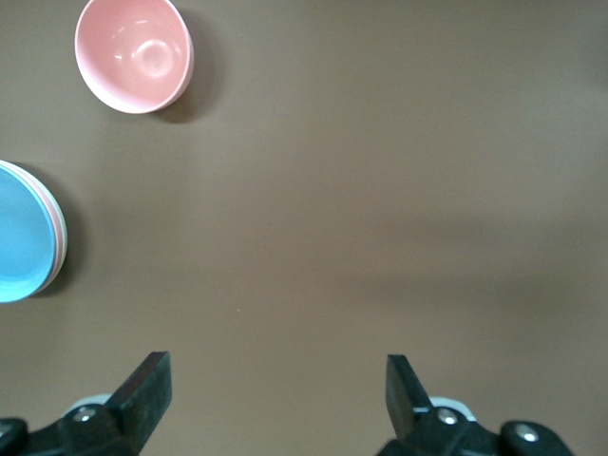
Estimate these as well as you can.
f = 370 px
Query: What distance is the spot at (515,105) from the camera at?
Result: 42.9 centimeters
